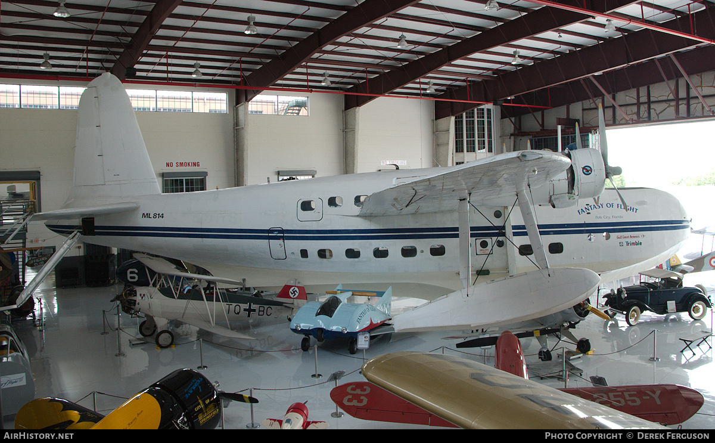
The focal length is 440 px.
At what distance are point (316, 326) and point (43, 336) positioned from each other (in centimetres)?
733

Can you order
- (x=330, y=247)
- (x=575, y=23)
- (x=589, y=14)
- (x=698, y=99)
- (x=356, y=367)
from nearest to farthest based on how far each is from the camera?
(x=356, y=367), (x=330, y=247), (x=589, y=14), (x=575, y=23), (x=698, y=99)

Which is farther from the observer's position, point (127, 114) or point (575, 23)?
point (575, 23)

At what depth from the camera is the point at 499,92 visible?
23.7 metres

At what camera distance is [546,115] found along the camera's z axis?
92.6ft

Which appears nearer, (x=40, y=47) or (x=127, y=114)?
(x=127, y=114)

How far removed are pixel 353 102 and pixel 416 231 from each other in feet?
51.5

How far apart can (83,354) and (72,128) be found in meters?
13.3

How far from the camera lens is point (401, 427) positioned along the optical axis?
6230 mm

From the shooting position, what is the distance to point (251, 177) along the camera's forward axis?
71.7ft

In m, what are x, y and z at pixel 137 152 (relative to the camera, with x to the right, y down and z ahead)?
(-5.47, -1.72, 10.92)

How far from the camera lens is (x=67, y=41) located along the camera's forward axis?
15.8 metres

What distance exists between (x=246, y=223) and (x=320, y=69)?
44.6 ft

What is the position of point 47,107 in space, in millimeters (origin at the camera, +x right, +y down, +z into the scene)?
(-13132, -4828, 18656)

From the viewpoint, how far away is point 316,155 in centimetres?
2359

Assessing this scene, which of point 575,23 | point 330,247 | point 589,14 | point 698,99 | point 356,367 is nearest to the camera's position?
point 356,367

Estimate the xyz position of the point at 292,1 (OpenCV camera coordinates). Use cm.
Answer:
(-211, -711, 1422)

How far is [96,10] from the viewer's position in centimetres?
1381

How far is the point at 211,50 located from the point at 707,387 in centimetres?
1851

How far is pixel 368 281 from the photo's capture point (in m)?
10.0

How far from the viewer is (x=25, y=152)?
716 inches

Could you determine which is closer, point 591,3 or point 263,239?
point 263,239

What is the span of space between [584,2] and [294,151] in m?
14.5
